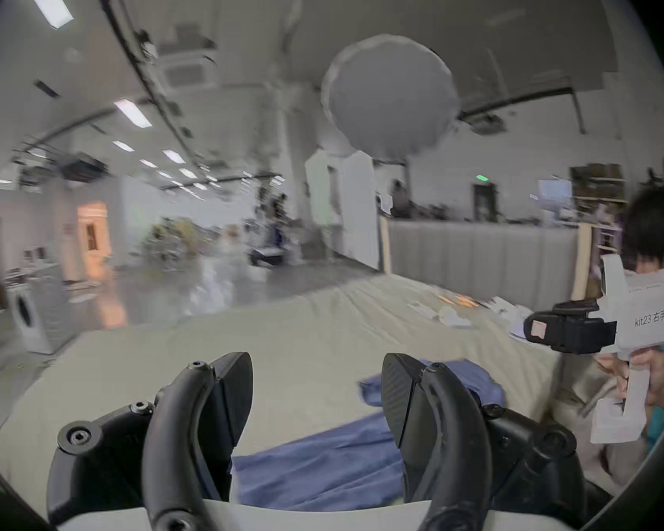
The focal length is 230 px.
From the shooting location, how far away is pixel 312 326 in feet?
2.936

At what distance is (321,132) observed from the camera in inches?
247.05

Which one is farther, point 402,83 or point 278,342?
point 402,83

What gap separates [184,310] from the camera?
236.9cm

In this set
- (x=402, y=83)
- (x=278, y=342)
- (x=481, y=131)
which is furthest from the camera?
(x=481, y=131)

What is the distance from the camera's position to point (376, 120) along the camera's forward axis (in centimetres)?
123.1

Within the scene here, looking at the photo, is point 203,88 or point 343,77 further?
point 203,88

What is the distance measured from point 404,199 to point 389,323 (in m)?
4.482

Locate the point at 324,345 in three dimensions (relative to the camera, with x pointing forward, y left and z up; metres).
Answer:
(0.753, 0.025, -0.276)

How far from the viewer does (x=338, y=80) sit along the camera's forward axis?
104.5 cm

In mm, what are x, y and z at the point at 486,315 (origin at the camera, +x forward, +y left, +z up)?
(796, -643, -211)

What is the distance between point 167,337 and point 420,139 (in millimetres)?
1796

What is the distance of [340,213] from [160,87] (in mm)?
3919

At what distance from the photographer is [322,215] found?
174.31 inches

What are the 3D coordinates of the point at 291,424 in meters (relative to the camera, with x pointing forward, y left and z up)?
(0.421, 0.084, -0.356)

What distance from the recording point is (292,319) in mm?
972

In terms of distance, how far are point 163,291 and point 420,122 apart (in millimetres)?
4254

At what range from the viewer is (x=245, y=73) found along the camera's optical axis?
14.176ft

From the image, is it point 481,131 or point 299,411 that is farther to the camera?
point 481,131

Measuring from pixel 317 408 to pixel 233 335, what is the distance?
1.691 ft

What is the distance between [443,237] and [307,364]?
872mm

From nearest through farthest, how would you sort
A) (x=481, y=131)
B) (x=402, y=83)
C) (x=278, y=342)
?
(x=278, y=342), (x=402, y=83), (x=481, y=131)

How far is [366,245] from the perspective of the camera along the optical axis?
3462mm
